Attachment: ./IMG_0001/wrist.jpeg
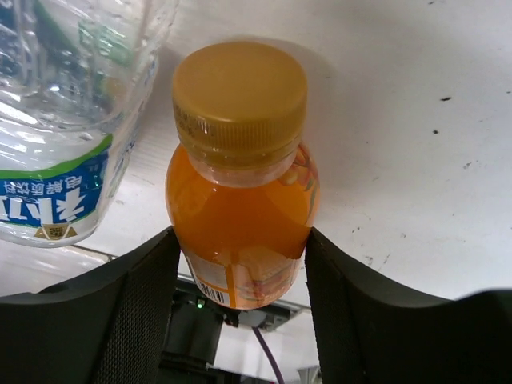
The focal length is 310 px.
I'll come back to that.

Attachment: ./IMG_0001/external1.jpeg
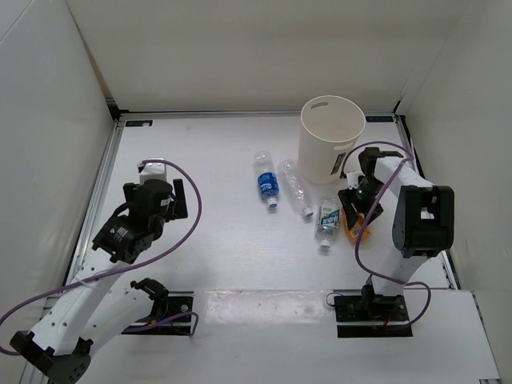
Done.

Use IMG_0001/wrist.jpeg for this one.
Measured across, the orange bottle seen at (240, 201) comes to 5.9cm.
